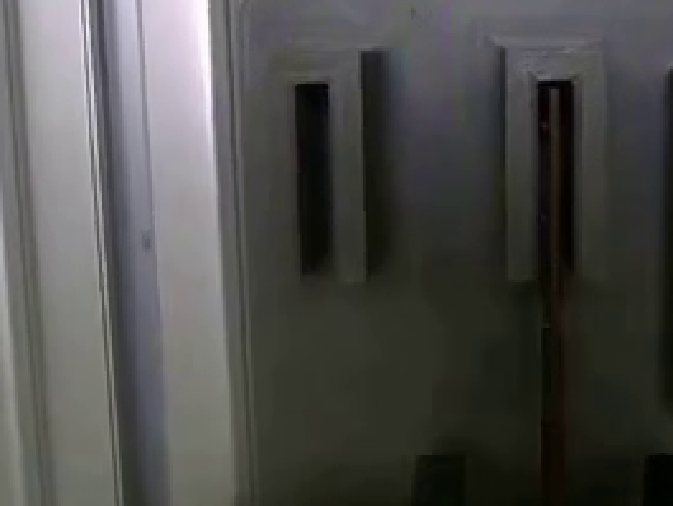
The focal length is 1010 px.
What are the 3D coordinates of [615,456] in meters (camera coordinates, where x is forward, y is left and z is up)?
(0.171, -0.048, -0.035)

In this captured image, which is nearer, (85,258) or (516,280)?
(516,280)

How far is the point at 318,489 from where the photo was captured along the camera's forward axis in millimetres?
181

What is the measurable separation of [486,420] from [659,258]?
41 millimetres

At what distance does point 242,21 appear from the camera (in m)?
0.17

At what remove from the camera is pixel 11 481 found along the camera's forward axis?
7.81 inches

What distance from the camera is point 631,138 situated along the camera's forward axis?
0.16 meters

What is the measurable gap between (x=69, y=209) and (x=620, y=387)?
0.337 ft

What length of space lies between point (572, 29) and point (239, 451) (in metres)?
0.10

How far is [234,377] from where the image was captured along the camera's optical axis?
18.9cm

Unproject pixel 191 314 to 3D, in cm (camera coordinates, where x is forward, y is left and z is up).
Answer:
(18.8, 2.6, -1.1)

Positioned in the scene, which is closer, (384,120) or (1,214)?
(384,120)

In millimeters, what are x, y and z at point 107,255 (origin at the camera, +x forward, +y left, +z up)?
(188, 40, 0)

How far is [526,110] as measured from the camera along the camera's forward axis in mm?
157

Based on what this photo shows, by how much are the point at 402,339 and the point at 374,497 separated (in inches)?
1.14

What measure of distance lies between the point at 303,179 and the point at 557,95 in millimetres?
42

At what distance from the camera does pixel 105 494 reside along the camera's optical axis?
0.20 metres

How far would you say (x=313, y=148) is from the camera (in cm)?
16.1

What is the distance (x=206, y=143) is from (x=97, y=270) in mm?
31

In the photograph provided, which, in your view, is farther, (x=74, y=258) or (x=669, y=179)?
(x=74, y=258)

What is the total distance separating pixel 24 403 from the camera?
0.20 metres
